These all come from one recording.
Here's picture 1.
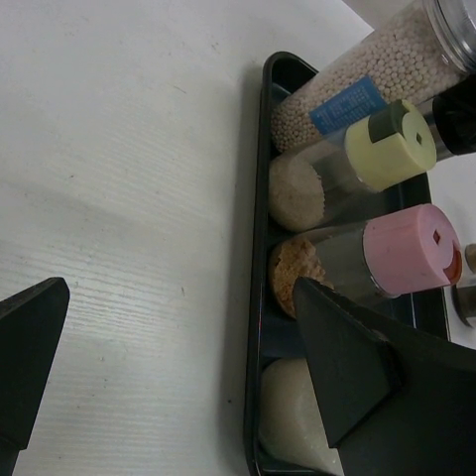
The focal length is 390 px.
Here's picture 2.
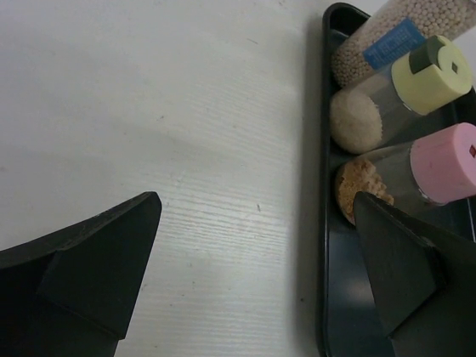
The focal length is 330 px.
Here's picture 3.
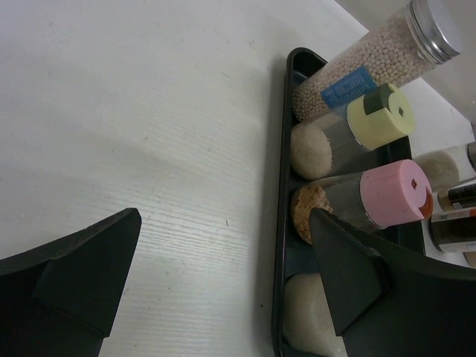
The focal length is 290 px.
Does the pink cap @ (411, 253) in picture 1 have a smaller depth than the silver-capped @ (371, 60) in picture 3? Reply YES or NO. YES
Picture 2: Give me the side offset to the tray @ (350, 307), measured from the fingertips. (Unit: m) right by 0.071 m
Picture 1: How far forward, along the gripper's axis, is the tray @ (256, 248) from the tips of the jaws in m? 0.082 m
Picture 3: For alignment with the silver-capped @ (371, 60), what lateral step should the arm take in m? right by 0.127 m
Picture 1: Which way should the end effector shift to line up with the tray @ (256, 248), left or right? right
